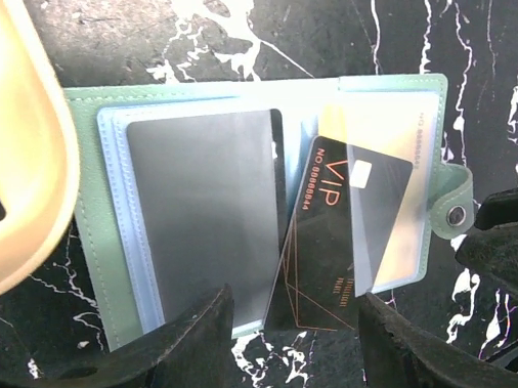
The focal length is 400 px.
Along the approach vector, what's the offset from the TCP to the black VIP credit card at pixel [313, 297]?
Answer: 1.8 centimetres
